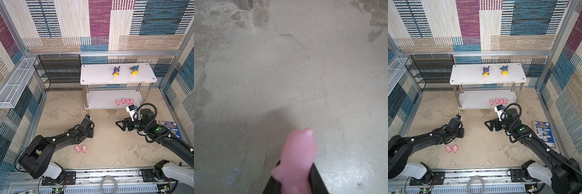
Checking: how far is the pink pig seen at (299, 147) from my camera right now, in inches? Leave out the unit.

3.3

Camera distance of pixel (331, 130), in inches? Leave out the unit.

5.0

Checking: how far is pixel (325, 171) from my camera right now, in inches? Leave out the unit.

4.7

distance camera pixel (225, 96)
(in inches) Leave out the unit.

5.0

Between pixel (335, 93) and the pink pig seen at (299, 147), what's the distance, in inches? Leave out the unit.

3.3

Tell me how far it is between pixel (331, 130) and pixel (373, 166). (in inches) Leave out the unit.

2.4

